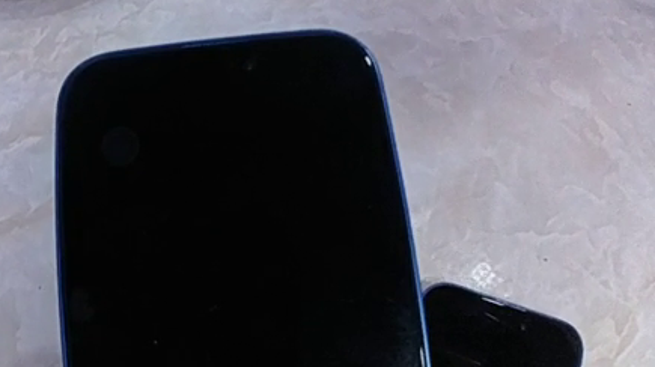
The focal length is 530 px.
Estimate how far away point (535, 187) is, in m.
0.220
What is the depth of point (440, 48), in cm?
26.7
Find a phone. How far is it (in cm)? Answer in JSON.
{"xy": [246, 357], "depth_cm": 9.2}
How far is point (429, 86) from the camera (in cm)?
25.3
